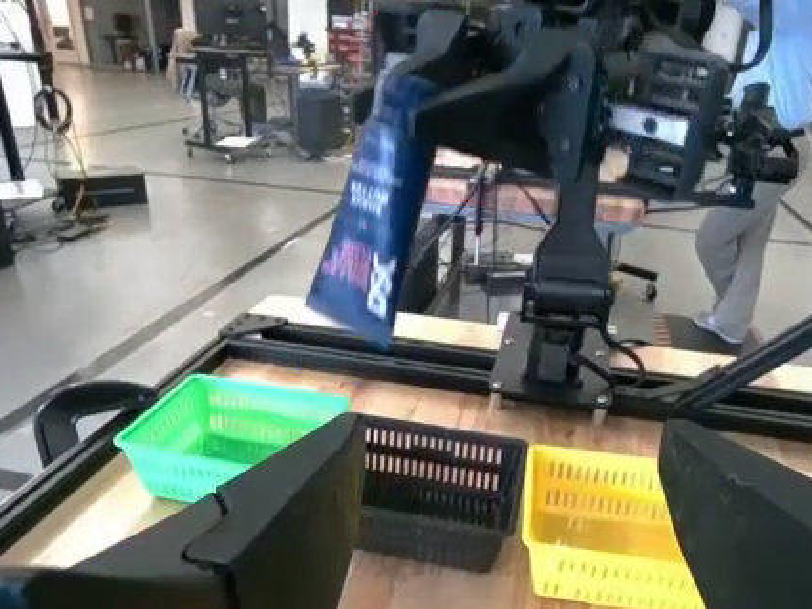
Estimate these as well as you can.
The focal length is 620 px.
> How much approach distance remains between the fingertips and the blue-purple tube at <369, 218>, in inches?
6 inches.
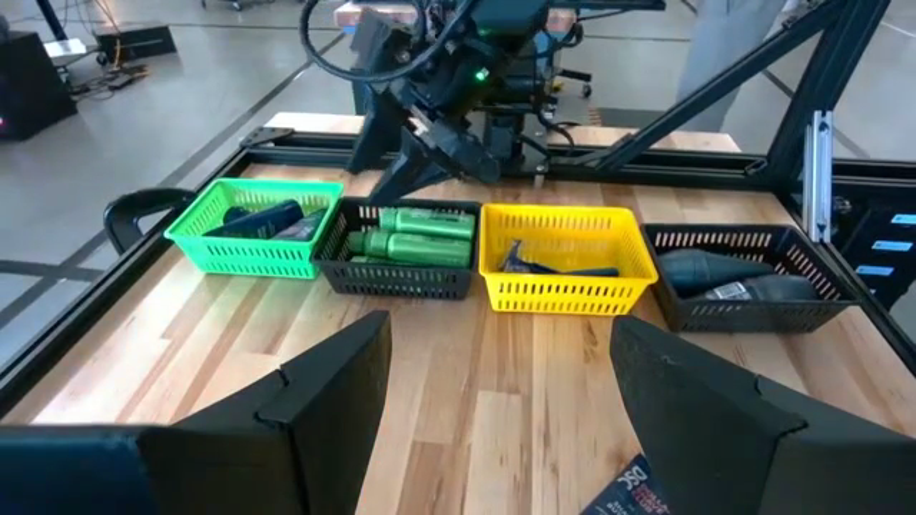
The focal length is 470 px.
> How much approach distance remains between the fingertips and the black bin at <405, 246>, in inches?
13 inches.
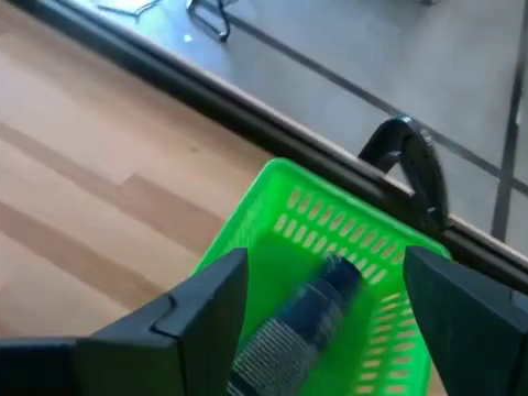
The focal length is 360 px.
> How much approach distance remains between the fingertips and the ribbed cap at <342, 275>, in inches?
3 inches.
